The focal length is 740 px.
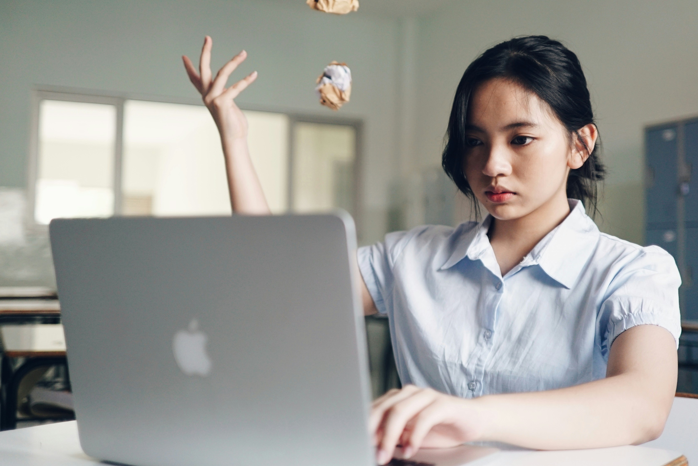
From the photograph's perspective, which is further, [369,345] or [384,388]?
[369,345]

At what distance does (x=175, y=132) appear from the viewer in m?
8.06

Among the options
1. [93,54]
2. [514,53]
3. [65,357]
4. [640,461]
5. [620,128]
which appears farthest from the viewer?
[93,54]

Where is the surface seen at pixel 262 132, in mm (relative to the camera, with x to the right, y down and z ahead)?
(-845, -993, 7336)

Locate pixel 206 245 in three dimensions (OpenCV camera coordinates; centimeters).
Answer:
(-12, 1, 61)

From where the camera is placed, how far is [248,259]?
59 centimetres

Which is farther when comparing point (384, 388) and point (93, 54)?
point (93, 54)

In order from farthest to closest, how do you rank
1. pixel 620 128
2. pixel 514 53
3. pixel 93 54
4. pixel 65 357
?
pixel 93 54 → pixel 620 128 → pixel 65 357 → pixel 514 53

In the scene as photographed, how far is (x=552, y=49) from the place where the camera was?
116cm

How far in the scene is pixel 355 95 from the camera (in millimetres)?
7237

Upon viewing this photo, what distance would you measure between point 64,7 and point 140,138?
1.95 metres

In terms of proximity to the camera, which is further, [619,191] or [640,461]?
[619,191]

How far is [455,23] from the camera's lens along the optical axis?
6.65 metres

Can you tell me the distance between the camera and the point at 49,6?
625 cm

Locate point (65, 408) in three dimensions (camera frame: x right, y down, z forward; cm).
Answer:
(-93, 57, 249)

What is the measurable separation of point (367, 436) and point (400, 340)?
689 mm

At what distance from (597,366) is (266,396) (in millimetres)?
639

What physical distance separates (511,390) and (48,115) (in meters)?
6.05

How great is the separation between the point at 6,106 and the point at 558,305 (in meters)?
5.98

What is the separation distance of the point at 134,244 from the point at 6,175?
604cm

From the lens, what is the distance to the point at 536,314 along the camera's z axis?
1.09m

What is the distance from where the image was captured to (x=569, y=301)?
108 centimetres

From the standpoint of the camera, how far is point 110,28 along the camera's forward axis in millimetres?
6428
